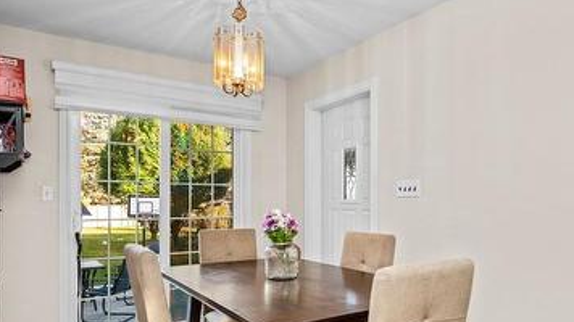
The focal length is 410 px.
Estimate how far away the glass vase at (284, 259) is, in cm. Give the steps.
Endpoints: (282, 243), (282, 280)
Actual span ≈ 19.0 cm
Span in pixels = 280 − 243 = 37 px
Depth = focal length × actual span ÷ span in pixels = 410 × 19.0 ÷ 37 = 210.5 cm
